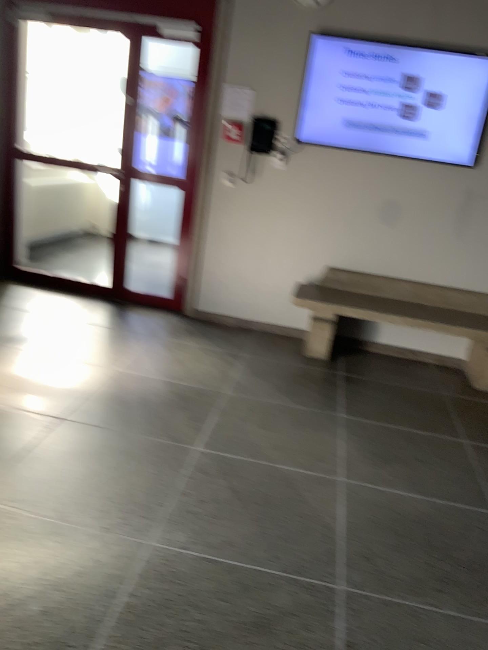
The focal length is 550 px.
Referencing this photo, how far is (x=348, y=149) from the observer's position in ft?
13.0

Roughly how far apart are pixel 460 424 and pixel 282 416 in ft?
3.65

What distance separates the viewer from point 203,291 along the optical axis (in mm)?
4500

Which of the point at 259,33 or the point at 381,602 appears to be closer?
the point at 381,602

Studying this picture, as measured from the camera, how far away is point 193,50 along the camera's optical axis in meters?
4.02

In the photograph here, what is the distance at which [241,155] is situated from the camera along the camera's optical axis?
13.6ft

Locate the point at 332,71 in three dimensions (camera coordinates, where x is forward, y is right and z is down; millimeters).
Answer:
(3818, 614, -1763)

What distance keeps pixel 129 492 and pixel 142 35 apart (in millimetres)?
3367

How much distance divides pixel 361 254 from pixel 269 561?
276 centimetres

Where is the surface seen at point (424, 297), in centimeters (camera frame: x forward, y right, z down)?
(409, 134, -19)

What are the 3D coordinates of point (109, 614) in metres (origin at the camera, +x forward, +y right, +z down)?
(1.66, -0.41, 0.89)

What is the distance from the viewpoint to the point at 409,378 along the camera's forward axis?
3.90 metres

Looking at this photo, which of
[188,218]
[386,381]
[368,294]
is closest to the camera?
[386,381]

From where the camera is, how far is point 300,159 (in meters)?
4.09

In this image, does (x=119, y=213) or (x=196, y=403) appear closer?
(x=196, y=403)

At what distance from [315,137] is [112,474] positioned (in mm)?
2799

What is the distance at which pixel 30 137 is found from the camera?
4535mm

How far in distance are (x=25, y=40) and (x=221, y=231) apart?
2.13m

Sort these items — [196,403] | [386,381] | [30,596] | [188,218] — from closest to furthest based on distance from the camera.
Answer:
[30,596] < [196,403] < [386,381] < [188,218]

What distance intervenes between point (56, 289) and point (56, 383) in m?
1.81

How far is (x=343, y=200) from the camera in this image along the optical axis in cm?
412

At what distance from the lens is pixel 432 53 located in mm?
3713

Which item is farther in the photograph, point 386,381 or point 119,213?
point 119,213
